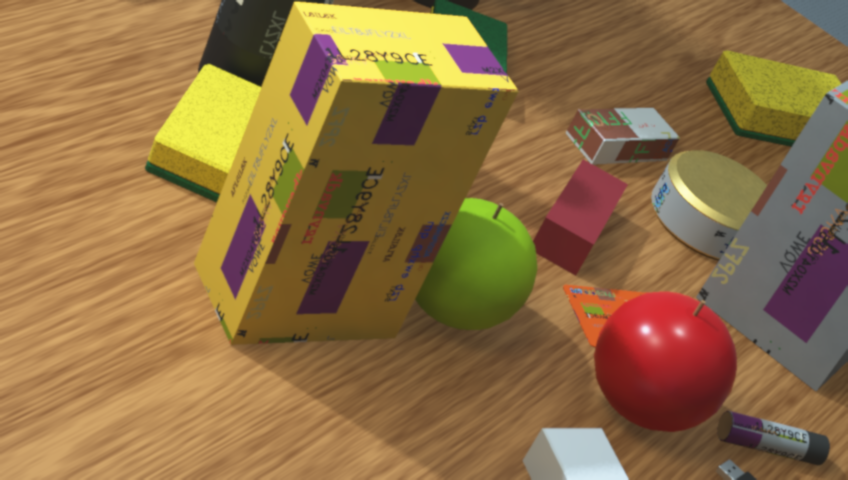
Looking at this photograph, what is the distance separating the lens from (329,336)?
0.873 metres

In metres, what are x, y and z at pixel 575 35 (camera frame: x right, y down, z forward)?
(0.119, -0.161, 1.265)

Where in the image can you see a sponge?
(767, 96)

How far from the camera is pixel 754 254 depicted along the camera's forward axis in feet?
3.310

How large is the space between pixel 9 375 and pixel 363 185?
194 mm

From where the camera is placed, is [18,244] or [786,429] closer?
[18,244]

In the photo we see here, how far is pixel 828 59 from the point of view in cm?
141.2

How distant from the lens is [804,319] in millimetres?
1002

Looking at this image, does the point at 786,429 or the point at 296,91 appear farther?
the point at 786,429

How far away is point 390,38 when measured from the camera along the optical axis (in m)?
0.790

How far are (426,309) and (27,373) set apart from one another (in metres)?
0.233

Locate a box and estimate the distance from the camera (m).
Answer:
(350, 173), 0.791 m

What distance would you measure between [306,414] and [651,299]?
209 mm

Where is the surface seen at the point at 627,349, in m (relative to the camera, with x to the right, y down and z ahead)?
(0.112, 0.060, 0.884)

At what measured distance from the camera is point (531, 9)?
1271mm

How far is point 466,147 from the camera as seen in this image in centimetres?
81.2

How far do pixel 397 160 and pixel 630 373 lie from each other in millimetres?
189

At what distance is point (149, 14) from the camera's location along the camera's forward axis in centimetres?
105.9

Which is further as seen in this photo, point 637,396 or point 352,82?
point 637,396
